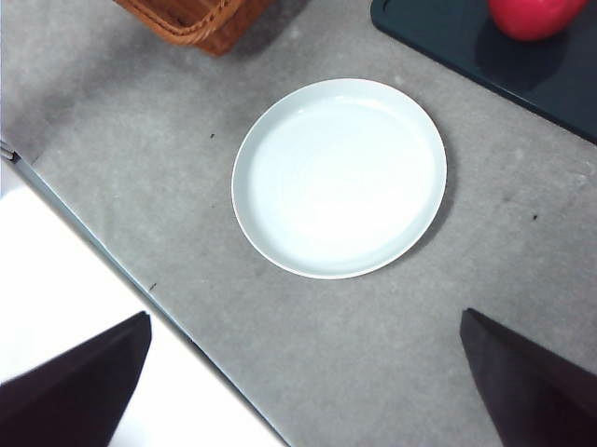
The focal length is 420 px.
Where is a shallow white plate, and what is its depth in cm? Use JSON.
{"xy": [339, 176], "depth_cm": 37.4}
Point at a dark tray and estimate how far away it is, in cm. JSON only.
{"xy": [548, 76], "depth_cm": 35.5}
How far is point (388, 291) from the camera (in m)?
0.337
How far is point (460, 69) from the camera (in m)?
0.375
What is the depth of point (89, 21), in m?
0.520
